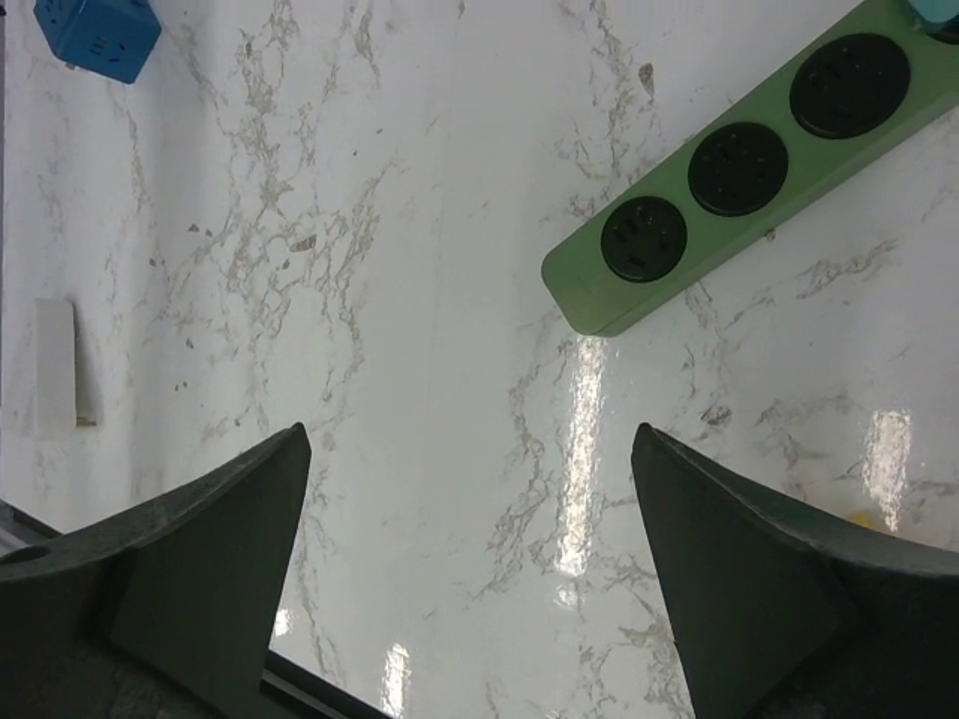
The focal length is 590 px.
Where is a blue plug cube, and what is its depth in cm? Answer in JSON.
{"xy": [101, 36], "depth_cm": 45.3}
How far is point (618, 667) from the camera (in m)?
0.295
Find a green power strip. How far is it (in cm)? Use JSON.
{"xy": [874, 81], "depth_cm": 20.7}
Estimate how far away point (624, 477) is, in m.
0.290
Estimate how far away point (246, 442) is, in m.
0.437
